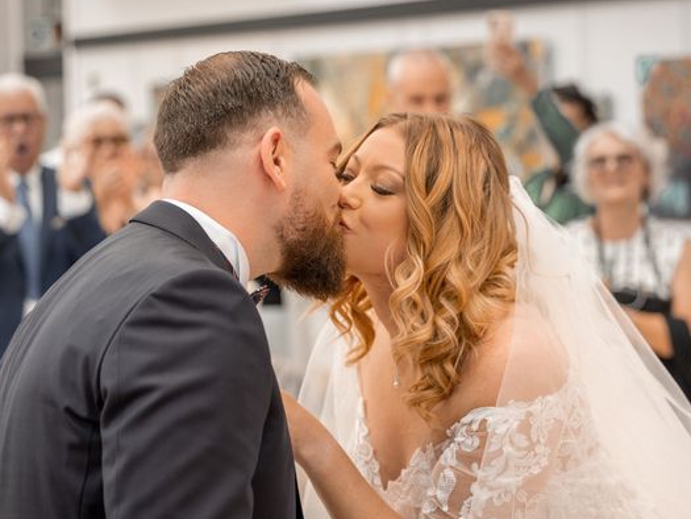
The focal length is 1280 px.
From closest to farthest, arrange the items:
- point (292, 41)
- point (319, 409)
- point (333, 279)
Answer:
point (333, 279) < point (319, 409) < point (292, 41)

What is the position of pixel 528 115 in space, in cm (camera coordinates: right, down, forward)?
(89, -70, 627)

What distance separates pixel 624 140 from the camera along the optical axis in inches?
178

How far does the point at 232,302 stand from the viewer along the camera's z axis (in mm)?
1559

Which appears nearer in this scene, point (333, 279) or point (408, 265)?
point (333, 279)

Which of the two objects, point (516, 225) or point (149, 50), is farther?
point (149, 50)

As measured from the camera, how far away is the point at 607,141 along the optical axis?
14.9 feet

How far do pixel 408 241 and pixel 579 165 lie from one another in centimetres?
240

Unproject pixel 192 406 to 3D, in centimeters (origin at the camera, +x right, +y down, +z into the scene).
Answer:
(-18, 17, 148)

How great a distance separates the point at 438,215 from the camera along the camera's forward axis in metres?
2.32

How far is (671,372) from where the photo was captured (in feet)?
13.2

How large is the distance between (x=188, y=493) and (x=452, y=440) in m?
0.92

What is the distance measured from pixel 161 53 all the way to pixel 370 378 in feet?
21.2

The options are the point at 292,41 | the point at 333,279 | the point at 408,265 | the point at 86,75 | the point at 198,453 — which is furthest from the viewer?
the point at 86,75

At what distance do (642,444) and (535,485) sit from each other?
0.33m

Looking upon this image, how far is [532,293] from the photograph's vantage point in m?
2.45

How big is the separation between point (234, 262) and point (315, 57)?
19.5 ft

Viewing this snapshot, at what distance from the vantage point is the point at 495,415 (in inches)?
87.5

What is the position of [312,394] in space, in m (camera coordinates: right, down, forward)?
(-0.08, 0.31, 2.95)

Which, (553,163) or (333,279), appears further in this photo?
(553,163)

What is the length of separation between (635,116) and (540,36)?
71 centimetres

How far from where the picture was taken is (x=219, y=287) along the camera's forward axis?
156cm

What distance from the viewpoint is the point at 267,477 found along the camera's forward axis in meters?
1.65
